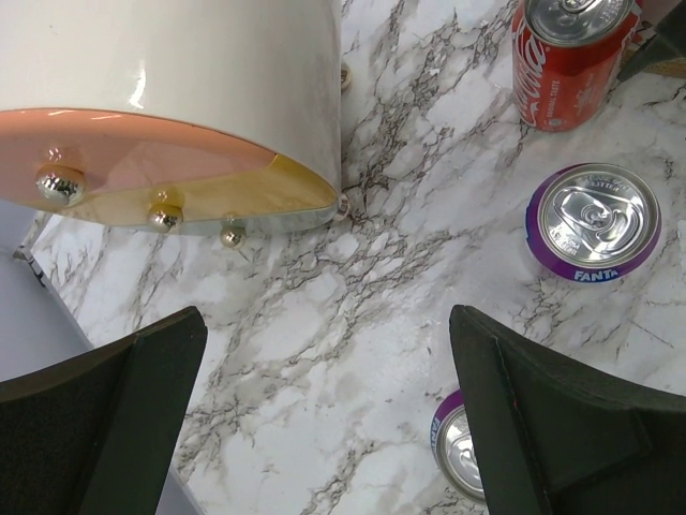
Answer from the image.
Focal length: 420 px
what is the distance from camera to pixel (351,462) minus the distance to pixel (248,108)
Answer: Roughly 162 mm.
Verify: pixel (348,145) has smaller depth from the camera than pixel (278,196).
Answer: no
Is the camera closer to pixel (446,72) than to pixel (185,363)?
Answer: no
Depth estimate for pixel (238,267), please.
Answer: 425 mm from the camera.
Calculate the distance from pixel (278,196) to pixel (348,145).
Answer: My estimate is 153 mm.
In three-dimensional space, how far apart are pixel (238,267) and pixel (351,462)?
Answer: About 212 mm, straight-line.
